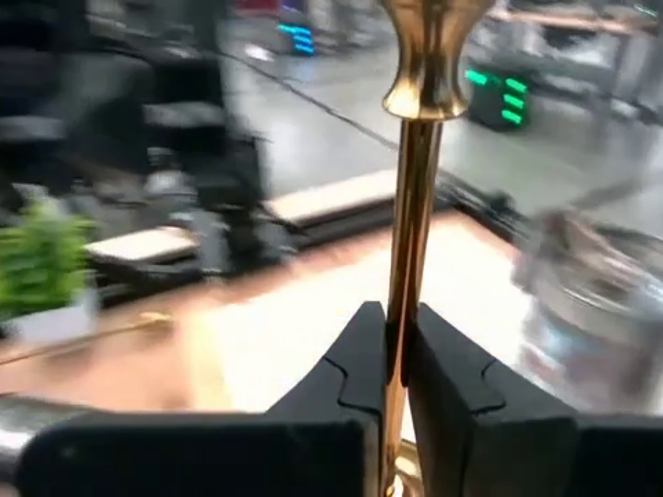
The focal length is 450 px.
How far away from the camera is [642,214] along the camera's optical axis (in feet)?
7.584

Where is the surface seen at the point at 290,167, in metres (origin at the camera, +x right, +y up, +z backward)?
(-0.274, 0.554, -3.092)

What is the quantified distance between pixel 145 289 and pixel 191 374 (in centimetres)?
17.1

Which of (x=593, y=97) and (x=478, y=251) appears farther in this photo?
(x=593, y=97)

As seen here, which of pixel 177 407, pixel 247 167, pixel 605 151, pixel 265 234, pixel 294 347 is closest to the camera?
pixel 177 407

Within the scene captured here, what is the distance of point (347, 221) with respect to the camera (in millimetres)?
728

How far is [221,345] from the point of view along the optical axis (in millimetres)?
522

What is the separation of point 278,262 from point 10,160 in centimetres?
44.4

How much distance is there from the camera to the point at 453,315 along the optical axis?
0.535 meters

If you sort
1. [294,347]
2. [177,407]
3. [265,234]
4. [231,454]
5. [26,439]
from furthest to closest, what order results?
1. [265,234]
2. [294,347]
3. [177,407]
4. [26,439]
5. [231,454]

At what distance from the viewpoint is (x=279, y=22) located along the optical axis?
517.3cm

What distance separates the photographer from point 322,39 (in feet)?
17.655

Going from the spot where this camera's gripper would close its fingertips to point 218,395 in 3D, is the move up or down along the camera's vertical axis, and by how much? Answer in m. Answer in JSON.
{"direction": "down", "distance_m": 0.132}

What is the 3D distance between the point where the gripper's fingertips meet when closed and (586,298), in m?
0.121

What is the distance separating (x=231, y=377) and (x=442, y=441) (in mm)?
439

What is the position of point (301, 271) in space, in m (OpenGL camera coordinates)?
(-0.041, -0.032, -0.635)

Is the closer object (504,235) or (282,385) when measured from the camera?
(282,385)

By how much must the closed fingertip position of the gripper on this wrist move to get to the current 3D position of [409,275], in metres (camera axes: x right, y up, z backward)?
(-0.001, 0.012, 0.020)

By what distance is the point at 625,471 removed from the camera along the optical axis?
33mm

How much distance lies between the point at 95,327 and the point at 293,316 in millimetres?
238

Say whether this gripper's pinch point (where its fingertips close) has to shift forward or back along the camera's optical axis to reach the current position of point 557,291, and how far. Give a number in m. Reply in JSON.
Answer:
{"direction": "forward", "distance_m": 0.087}

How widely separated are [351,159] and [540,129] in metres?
1.561

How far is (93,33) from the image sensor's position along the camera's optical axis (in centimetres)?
24.0

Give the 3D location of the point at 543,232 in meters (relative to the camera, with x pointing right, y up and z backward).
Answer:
(0.110, 0.008, -0.226)

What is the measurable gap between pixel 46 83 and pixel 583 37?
12.604ft

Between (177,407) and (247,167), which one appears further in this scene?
(247,167)

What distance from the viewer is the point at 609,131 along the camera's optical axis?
10.782 ft
